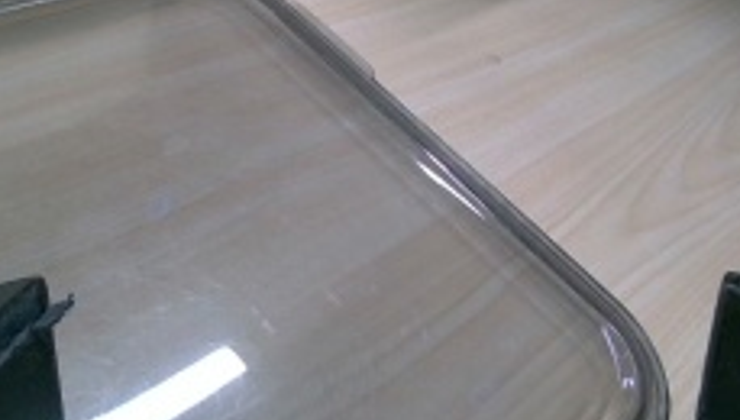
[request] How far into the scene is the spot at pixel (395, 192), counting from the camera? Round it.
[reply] roughly 0.20 meters
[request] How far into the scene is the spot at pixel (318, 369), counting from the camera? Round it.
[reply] roughly 0.16 meters
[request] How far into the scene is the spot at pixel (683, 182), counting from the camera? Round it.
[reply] roughly 0.26 meters
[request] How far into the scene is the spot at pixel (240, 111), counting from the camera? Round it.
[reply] roughly 0.20 meters
